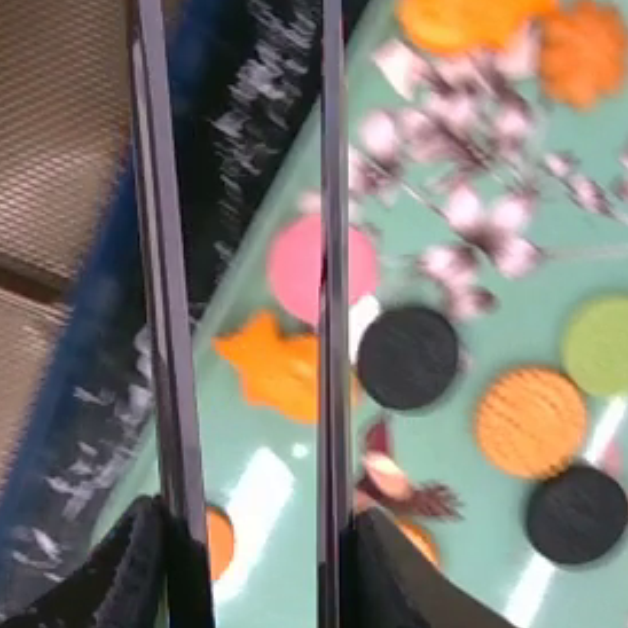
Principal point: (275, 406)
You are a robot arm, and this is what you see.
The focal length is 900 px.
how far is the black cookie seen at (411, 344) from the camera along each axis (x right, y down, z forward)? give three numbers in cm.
(5.7, -2.6, 37.8)
